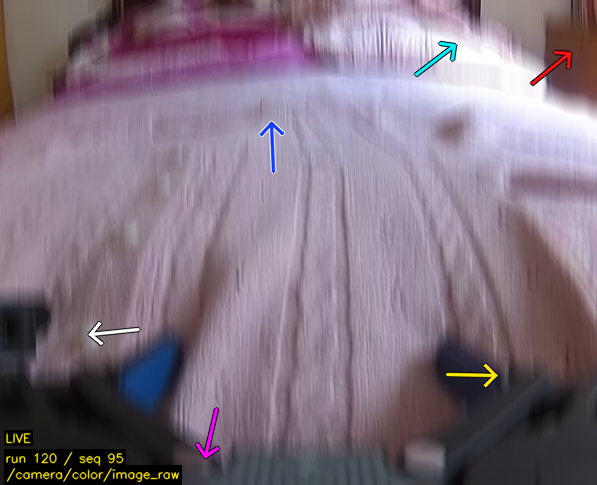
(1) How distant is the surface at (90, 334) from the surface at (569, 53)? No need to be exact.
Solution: 2533 mm
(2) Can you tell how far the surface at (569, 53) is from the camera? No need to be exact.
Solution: 1684 mm
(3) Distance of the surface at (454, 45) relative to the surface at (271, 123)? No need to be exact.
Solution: 1144 mm
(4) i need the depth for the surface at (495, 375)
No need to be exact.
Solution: 85 mm
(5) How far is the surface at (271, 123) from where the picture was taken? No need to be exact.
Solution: 414 mm
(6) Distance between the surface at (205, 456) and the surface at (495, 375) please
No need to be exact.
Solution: 70 mm
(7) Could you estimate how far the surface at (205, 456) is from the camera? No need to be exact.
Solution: 60 mm
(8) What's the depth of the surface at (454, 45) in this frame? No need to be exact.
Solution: 1207 mm
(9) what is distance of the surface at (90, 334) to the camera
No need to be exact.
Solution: 140 mm
